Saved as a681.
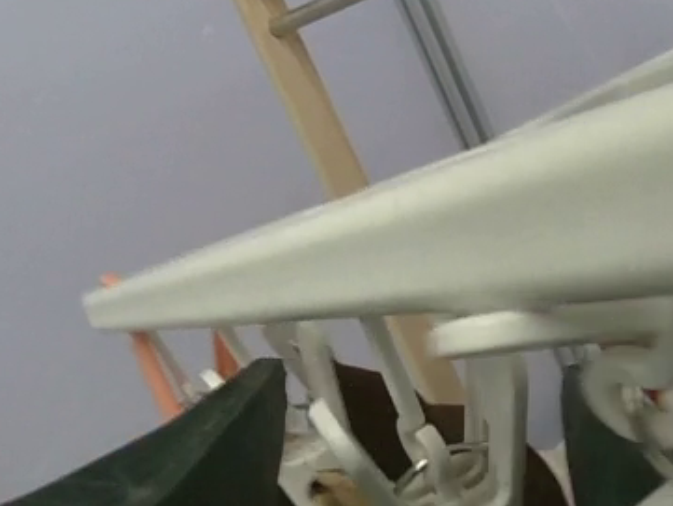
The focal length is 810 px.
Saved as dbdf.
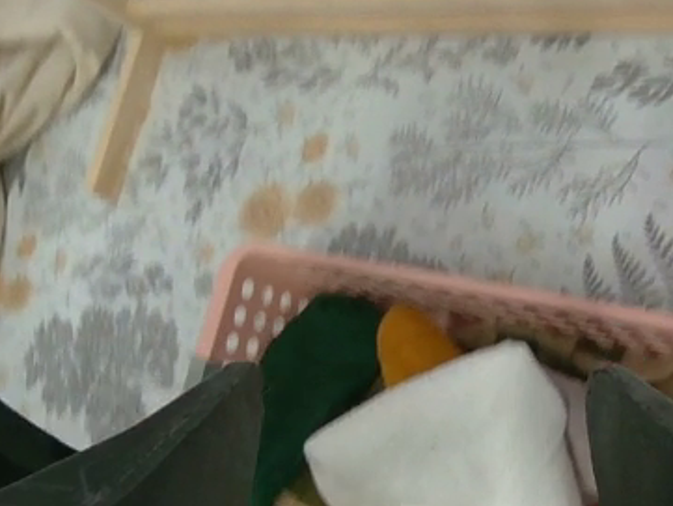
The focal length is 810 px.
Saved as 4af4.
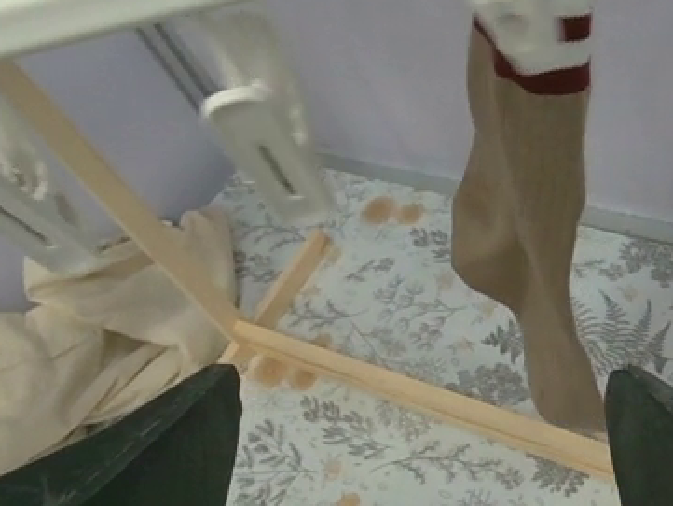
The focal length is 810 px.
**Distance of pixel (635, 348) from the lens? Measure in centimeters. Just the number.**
62.3

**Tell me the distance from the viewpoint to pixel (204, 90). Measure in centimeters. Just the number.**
100.0

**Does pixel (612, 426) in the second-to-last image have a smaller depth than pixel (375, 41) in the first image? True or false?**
true

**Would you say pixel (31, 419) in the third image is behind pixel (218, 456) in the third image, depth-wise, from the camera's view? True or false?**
true

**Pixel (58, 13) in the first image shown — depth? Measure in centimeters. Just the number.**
72.0

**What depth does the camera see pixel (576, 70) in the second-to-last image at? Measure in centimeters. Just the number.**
44.4

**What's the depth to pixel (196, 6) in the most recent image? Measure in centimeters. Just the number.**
17.5

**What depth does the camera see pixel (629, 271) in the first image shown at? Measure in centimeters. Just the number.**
7.0

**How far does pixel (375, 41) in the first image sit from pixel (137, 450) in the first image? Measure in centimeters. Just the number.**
78.6

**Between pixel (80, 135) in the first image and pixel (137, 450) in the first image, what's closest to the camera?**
pixel (137, 450) in the first image

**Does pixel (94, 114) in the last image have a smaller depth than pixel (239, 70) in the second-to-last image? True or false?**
false

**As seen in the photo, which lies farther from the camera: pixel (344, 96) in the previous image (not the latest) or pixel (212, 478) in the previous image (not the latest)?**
pixel (344, 96) in the previous image (not the latest)

